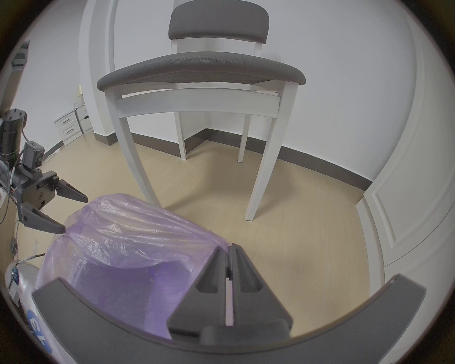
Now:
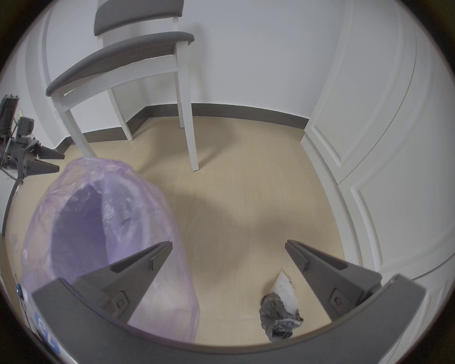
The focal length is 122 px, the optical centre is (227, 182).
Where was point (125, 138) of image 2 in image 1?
[179, 156]
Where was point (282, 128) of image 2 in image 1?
[339, 185]
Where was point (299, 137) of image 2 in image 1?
[356, 199]
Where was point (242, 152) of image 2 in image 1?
[299, 209]
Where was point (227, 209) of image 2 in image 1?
[274, 276]
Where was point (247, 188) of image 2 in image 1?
[299, 256]
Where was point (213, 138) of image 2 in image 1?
[271, 184]
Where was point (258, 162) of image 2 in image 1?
[314, 225]
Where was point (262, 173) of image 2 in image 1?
[317, 241]
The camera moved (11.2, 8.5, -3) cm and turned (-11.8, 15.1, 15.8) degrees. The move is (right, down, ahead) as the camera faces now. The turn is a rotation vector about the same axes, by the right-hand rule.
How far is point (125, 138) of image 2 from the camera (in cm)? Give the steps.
Same point in image 1: (179, 156)
Lens distortion: too large to triangulate
Depth by eye ~ 58.1 cm
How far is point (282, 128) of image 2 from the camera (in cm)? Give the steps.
Same point in image 1: (339, 185)
Lens distortion: too large to triangulate
Depth by eye ~ 77.8 cm
